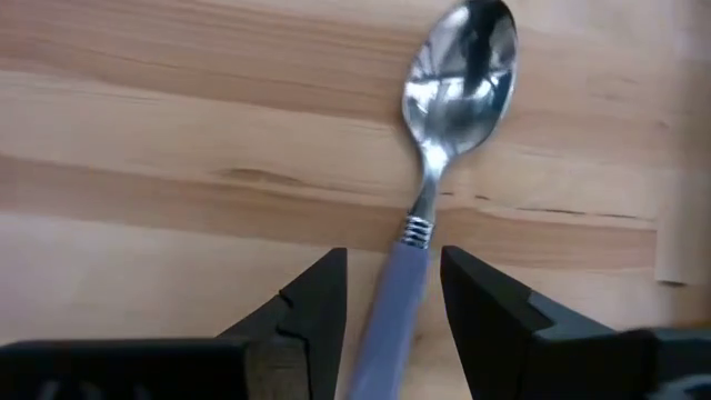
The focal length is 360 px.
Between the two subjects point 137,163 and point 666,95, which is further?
point 666,95

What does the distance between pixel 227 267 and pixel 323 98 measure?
0.067m

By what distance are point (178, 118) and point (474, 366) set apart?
0.116 m

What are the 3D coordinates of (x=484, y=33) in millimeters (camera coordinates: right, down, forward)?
(42, -56, 122)

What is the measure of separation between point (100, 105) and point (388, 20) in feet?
0.337

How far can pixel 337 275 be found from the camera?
0.084m

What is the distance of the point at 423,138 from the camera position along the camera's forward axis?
0.124 m

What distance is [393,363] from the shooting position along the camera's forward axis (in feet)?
0.392

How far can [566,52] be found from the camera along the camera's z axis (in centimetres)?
13.9

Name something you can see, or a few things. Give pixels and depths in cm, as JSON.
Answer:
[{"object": "purple-handled spoon", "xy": [428, 200], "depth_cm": 12.5}]

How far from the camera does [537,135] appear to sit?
13.6 centimetres

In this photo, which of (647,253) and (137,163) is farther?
(647,253)

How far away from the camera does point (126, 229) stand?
11.7 cm

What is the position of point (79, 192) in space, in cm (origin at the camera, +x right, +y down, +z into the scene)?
(-9.2, -0.2, 11.6)

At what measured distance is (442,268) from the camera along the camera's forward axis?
10.2 cm

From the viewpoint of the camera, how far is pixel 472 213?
0.131m

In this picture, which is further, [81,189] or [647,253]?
[647,253]

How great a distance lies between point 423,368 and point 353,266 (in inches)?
1.73
